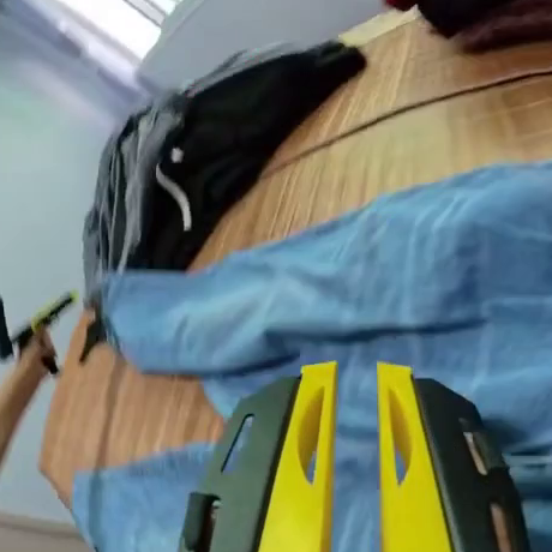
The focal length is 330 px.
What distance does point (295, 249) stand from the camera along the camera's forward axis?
395 mm

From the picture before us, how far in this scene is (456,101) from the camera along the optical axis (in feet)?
1.262

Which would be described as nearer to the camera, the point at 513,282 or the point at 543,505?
the point at 543,505

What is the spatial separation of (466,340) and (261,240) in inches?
13.29

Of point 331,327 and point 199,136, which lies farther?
point 199,136

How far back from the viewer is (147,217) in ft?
2.263

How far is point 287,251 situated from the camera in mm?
405

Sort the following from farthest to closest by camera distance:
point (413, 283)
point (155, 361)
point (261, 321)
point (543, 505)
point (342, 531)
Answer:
point (155, 361)
point (261, 321)
point (413, 283)
point (342, 531)
point (543, 505)

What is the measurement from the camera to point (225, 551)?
53 millimetres

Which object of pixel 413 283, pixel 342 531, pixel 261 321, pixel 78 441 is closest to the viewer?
pixel 342 531

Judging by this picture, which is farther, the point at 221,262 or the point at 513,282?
the point at 221,262

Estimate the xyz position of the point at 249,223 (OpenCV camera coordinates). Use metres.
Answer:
(-0.044, -0.083, 0.549)

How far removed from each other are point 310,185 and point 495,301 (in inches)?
13.38

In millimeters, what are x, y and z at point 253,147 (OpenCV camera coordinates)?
(-50, -248, 653)

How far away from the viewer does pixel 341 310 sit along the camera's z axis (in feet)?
0.924

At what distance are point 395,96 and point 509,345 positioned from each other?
0.467 meters

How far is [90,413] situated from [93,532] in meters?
0.288

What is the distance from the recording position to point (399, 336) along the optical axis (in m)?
0.234

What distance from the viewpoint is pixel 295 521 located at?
0.189ft

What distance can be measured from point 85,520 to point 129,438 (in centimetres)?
23.0

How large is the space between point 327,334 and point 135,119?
2.464 ft

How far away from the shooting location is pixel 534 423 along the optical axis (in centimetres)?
12.5

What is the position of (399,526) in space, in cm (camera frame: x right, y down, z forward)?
(2.4, 5.0, 5.1)
